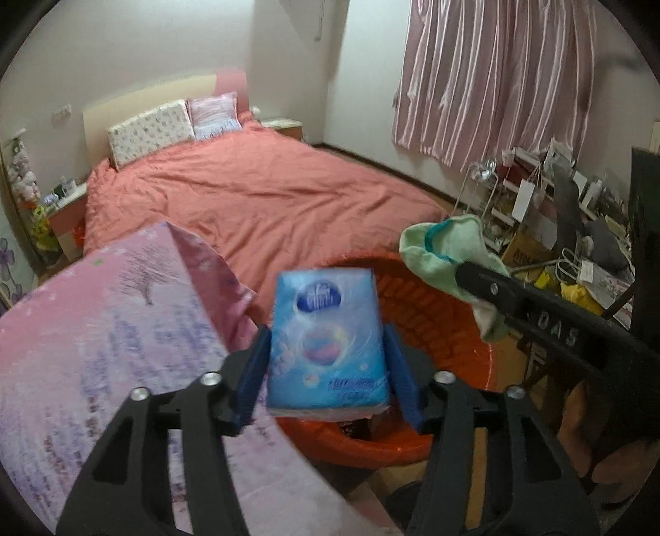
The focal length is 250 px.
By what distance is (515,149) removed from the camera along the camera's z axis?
4.076ft

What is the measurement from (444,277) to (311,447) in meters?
0.179

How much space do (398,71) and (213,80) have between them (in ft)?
5.460

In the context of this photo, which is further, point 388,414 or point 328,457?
point 388,414

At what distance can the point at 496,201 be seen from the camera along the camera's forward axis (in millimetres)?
1524

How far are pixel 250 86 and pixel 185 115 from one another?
2.434 ft

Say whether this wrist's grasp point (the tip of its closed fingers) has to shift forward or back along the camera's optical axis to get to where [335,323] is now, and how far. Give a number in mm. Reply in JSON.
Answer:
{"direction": "back", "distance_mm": 26}

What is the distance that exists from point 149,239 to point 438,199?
2325 millimetres

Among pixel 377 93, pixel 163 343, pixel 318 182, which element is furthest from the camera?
pixel 377 93

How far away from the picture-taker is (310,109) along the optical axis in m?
2.429

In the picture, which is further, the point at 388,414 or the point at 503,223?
the point at 503,223

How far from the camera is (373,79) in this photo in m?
2.009

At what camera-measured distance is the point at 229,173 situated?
113.0cm

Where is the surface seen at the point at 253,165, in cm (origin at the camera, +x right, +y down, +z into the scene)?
(-39.2, -54.0, 120.2)

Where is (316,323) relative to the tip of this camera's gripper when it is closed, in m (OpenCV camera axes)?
(-0.005, -0.013, -0.026)

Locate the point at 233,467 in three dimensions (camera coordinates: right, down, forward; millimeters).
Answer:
(-73, 152, 141)

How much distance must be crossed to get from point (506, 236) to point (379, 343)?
197.2 centimetres

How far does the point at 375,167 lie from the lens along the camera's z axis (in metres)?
2.558

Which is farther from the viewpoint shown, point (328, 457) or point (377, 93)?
point (377, 93)

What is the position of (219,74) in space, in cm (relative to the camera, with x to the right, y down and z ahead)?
(-91.0, -163.8, 150.2)

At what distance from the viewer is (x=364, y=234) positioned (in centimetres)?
79.4

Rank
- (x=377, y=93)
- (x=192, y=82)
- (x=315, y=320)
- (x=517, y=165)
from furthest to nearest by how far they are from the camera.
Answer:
(x=377, y=93) > (x=192, y=82) > (x=517, y=165) > (x=315, y=320)

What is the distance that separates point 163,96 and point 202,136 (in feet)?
1.714

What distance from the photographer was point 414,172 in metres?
2.274

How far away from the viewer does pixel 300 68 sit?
2.002m

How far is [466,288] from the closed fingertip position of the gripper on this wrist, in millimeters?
85

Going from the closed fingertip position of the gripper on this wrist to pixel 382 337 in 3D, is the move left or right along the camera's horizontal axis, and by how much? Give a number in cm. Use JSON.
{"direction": "right", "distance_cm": 2.2}
